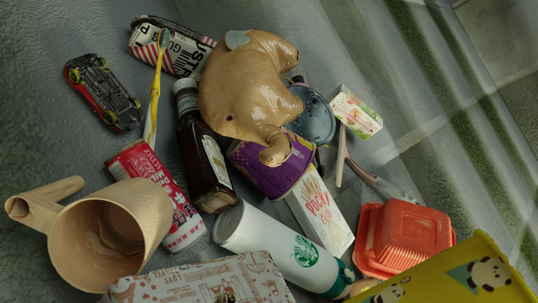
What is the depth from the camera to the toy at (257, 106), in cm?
50.2
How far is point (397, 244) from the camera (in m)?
0.657
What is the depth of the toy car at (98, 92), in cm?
46.8
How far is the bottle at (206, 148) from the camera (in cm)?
51.2
